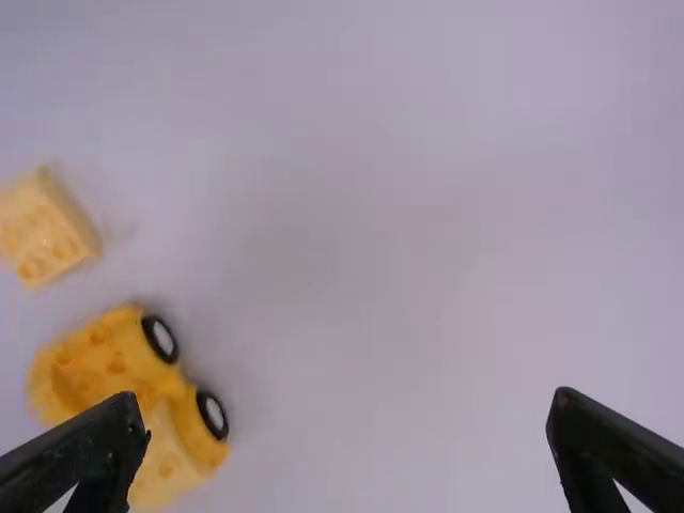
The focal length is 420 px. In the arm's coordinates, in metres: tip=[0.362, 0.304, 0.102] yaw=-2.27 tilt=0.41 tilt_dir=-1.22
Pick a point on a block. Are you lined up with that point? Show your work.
Block: at (48, 235)
Where the gripper would land: (294, 302)
Gap right in the image ≈ -0.108 m
Gap up in the image ≈ 0.040 m
Image right, in the arm's axes = (cos(yaw), sin(yaw)) = (cos(-2.27), sin(-2.27)) = (-0.644, -0.765)
Image up, in the arm's axes = (-sin(yaw), cos(yaw)) = (0.765, -0.644)
Move = gap right * image right + gap up * image up = -0.108 * (-0.644, -0.765) + 0.040 * (0.765, -0.644) = (0.100, 0.057) m
Goal = tip + move = (0.362, 0.304) + (0.100, 0.057) = (0.462, 0.361) m
Length of the move = sqrt(0.100^2 + 0.057^2) = 0.115 m
Lined up (within 0.02 m)? 0.115 >= 0.02, so no
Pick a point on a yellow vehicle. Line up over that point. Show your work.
Yellow vehicle: at (124, 352)
Where the gripper would land: (294, 302)
Gap right in the image ≈ -0.079 m
Gap up in the image ≈ -0.014 m
Image right, in the arm's axes = (cos(yaw), sin(yaw)) = (cos(-2.27), sin(-2.27)) = (-0.644, -0.765)
Image up, in the arm's axes = (-sin(yaw), cos(yaw)) = (0.765, -0.644)
Move = gap right * image right + gap up * image up = -0.079 * (-0.644, -0.765) + (-0.014) * (0.765, -0.644) = (0.040, 0.069) m
Goal = tip + move = (0.362, 0.304) + (0.040, 0.069) = (0.402, 0.373) m
Length of the move = sqrt(0.040^2 + 0.069^2) = 0.080 m
Already lined up (within 0.02 m)? 0.080 >= 0.02, so no
